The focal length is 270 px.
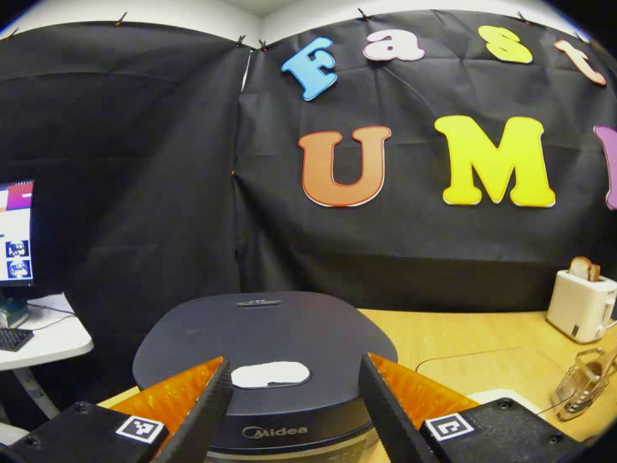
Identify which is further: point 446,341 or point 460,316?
point 460,316

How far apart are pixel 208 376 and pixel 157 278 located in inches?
32.78

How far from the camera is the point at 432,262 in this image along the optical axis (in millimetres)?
654

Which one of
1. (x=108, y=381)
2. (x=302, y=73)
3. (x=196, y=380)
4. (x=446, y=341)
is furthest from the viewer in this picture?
(x=302, y=73)

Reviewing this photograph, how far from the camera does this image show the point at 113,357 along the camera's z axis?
2.104 ft

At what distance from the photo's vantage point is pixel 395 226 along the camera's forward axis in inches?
27.61

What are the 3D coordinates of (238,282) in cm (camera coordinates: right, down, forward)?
(-27.2, 22.0, 98.1)

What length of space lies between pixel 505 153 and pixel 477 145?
0.265 feet

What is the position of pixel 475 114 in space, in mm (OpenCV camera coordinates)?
(456, -373, 556)

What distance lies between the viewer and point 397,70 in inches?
26.70

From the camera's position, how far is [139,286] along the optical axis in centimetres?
74.9

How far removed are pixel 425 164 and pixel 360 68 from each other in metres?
0.465

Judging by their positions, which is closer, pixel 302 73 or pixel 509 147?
pixel 509 147

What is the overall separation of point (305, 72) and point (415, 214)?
0.750 metres

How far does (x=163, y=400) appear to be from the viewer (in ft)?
0.257

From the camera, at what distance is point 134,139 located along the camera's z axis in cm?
70.7

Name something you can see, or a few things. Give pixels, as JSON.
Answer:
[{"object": "holder", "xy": [582, 379]}, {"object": "rice cooker", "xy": [265, 341]}]

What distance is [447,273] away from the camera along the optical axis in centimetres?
64.3
